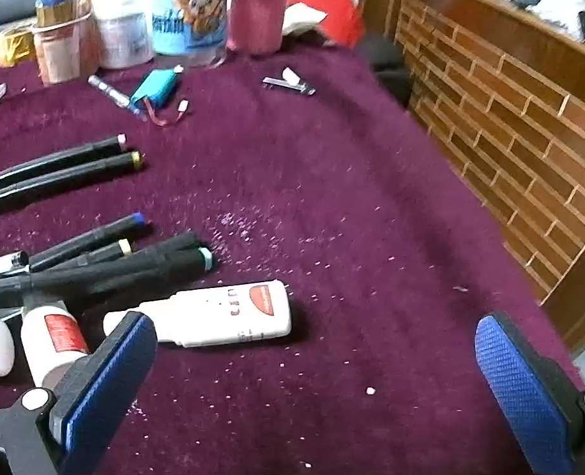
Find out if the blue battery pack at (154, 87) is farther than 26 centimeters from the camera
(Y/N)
Y
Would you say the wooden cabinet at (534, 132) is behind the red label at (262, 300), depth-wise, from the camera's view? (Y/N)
Y
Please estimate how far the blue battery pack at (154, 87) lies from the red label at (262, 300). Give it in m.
0.294
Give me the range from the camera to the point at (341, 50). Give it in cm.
47.9
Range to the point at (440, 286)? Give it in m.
0.240
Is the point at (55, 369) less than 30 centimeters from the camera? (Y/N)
Y
